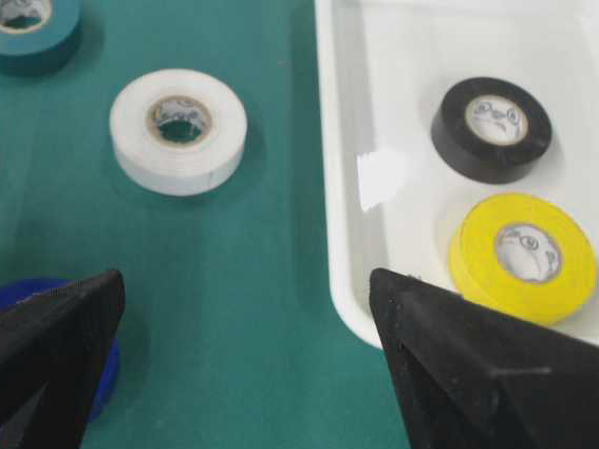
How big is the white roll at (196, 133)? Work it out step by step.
True size ≈ 7.3 cm
Opposite edges: (111, 133), (245, 133)
Size in pixels = 245 − 111 = 134 px
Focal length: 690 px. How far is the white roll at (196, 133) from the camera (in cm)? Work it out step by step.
Distance from the camera = focal length × true size / size in pixels = 690 × 7.3 / 134 = 37.6 cm
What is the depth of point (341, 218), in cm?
33.3
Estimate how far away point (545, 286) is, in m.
0.348
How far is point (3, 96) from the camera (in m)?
0.397
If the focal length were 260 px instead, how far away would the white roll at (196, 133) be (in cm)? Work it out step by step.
Distance from the camera = focal length × true size / size in pixels = 260 × 7.3 / 134 = 14.2 cm
